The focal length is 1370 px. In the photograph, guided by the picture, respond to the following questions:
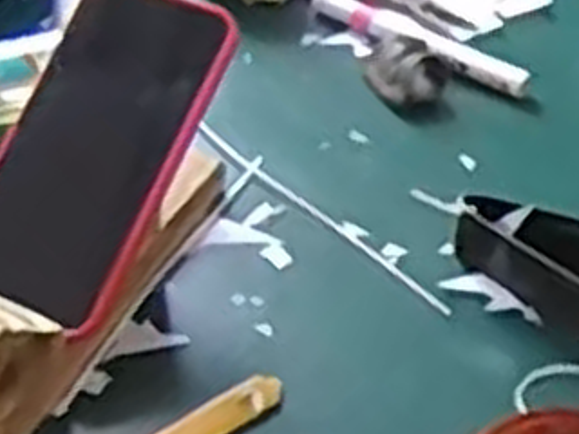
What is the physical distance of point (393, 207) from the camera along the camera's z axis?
27.86 inches

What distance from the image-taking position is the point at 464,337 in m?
0.64

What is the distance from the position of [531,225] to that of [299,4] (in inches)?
10.01

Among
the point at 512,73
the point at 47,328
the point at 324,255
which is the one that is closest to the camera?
the point at 47,328

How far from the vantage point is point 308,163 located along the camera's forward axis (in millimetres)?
730

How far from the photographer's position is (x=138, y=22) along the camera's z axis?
612mm

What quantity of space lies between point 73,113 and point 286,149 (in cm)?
15.7

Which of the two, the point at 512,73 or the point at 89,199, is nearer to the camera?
the point at 89,199

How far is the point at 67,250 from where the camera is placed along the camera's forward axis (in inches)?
24.85

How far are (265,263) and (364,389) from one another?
0.291ft

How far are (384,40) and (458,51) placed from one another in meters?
0.04

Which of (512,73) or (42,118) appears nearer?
(42,118)

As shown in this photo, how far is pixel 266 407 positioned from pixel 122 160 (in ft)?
0.43

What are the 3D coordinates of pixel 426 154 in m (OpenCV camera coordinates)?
(0.072, -0.034, 0.745)

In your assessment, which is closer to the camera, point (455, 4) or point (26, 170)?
point (26, 170)

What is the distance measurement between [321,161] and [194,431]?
0.20m

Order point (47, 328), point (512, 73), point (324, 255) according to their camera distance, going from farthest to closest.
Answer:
point (512, 73) > point (324, 255) > point (47, 328)

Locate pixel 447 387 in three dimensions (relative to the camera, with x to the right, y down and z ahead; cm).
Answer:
(6.8, 7.4, 61.2)

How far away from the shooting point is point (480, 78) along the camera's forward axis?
2.572ft

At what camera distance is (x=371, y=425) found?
1.965 feet

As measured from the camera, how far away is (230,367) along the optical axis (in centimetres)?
62.2

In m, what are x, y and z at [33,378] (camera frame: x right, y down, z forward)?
(-0.106, 0.067, 0.565)

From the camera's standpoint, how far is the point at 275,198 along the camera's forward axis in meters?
0.70
